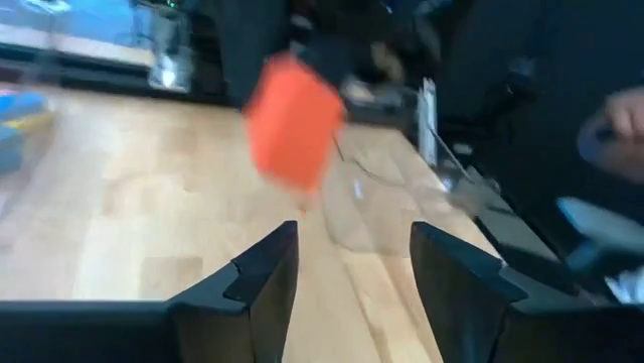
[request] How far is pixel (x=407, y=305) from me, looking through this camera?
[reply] 32.6 centimeters
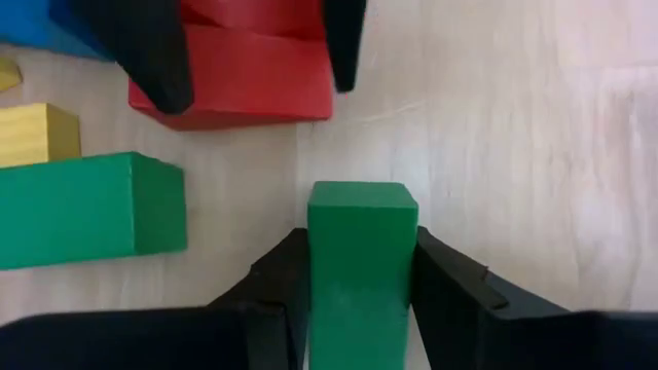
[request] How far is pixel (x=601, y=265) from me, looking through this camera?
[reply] 10.7 centimeters
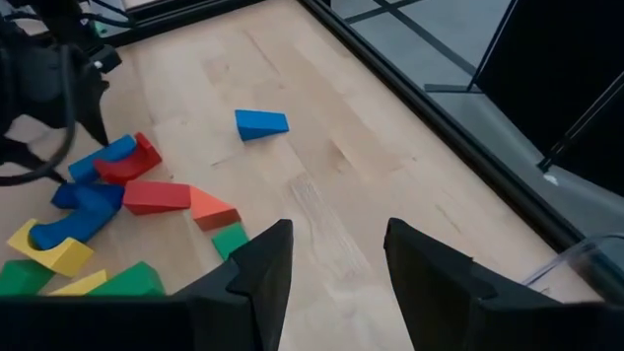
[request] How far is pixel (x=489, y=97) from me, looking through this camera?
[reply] 154.6 centimeters
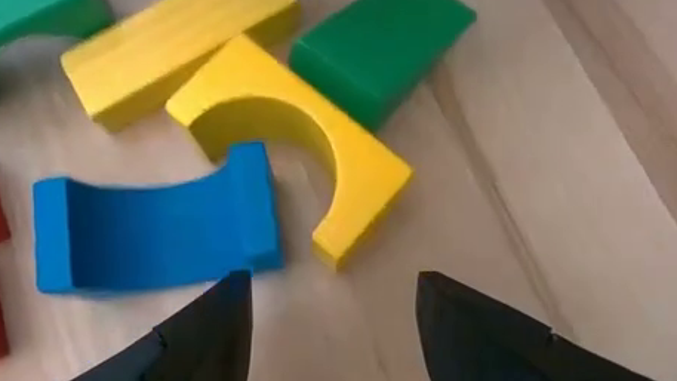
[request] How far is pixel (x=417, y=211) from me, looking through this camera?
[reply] 14.5 centimeters
